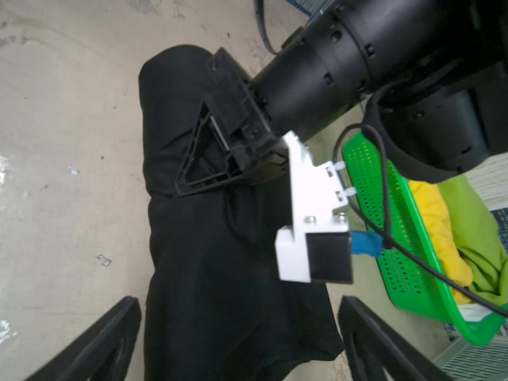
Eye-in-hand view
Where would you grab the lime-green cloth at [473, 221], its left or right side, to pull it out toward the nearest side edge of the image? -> right
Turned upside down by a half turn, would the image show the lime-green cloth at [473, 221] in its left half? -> yes
